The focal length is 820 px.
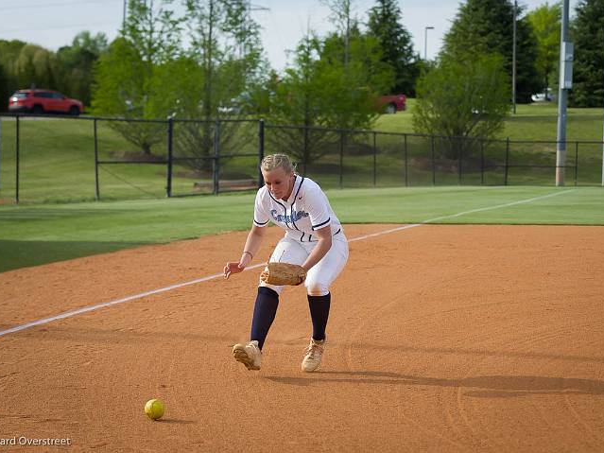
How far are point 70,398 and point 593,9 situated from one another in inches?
3087

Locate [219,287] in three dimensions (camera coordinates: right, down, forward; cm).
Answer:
(-100, 75, 1003)

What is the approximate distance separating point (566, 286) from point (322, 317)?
452 centimetres

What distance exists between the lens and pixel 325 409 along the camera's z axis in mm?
5346

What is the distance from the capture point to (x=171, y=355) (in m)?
6.78

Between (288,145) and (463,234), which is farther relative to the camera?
(288,145)

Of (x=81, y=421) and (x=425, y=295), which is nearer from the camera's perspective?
(x=81, y=421)

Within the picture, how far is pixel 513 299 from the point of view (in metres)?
9.06

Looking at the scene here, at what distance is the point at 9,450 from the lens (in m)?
4.59

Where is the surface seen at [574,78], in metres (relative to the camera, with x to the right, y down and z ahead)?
(26.04, -14.19, 78.45)

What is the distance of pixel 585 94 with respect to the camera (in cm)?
7806

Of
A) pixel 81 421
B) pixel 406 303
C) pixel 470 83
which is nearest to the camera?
pixel 81 421

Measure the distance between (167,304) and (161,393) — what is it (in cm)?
328

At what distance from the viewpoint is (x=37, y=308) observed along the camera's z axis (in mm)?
8744

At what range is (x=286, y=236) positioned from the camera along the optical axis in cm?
673

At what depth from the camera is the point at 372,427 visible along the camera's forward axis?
4979 millimetres

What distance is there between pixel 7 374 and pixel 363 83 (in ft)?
164

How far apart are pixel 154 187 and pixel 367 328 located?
94.2ft

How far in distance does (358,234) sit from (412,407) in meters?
10.1

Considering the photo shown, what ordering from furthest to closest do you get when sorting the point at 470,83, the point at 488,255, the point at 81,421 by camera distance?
the point at 470,83 → the point at 488,255 → the point at 81,421

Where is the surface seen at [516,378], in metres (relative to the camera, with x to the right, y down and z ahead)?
(1.57, 1.11, 6.01)

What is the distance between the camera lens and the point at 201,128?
39354 millimetres

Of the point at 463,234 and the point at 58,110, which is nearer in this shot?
the point at 463,234
